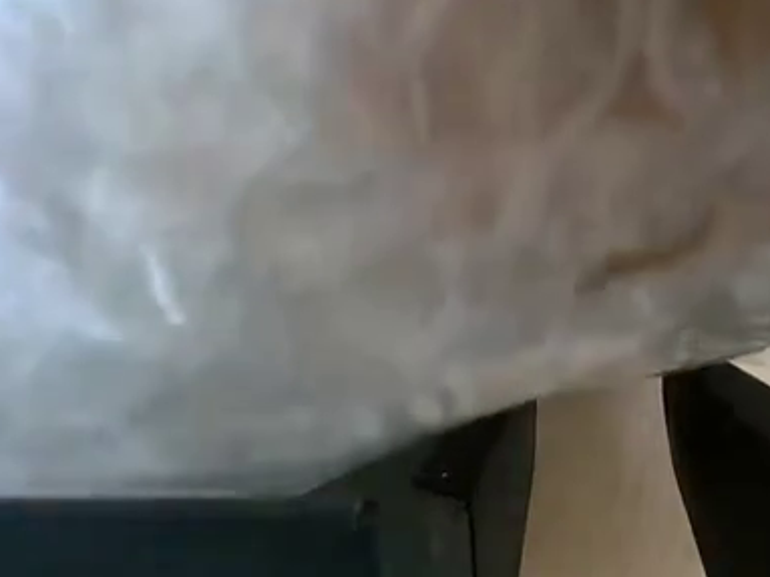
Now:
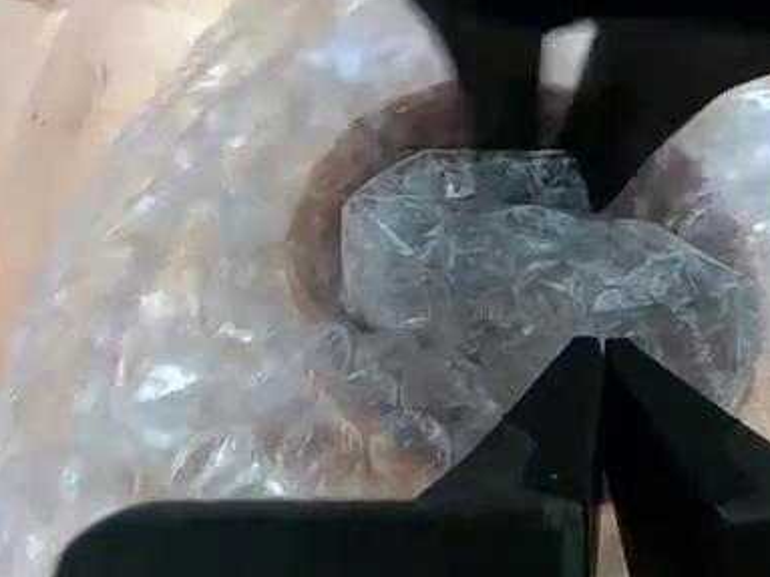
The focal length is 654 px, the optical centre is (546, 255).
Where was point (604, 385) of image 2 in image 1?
on the gripper
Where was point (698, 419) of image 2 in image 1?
on the gripper
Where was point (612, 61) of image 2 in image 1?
moved
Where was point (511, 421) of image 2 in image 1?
on the gripper
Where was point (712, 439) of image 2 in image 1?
on the gripper
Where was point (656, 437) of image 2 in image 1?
on the gripper
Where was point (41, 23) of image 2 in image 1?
out of view
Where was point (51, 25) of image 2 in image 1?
out of view
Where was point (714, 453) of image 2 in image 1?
on the gripper
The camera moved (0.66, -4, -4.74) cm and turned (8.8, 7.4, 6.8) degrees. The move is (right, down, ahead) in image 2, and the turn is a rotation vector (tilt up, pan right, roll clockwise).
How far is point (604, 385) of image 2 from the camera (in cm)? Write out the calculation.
In image 1: it moves with the camera, so can't triangulate
Depth ≈ 9.0 cm
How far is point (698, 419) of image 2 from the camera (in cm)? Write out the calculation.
In image 1: it moves with the camera, so can't triangulate
Depth ≈ 7.5 cm
